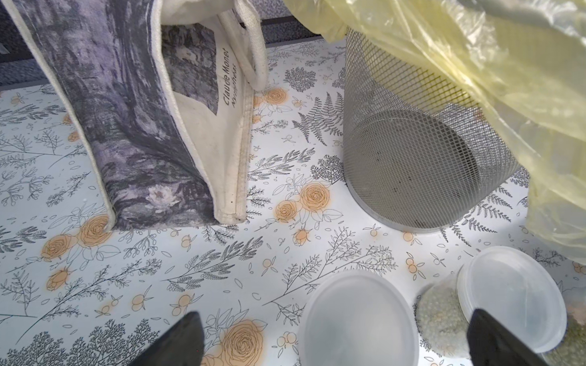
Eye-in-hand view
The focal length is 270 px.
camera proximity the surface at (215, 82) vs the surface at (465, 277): The surface at (465, 277)
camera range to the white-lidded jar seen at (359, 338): 121 mm
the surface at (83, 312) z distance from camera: 316 mm
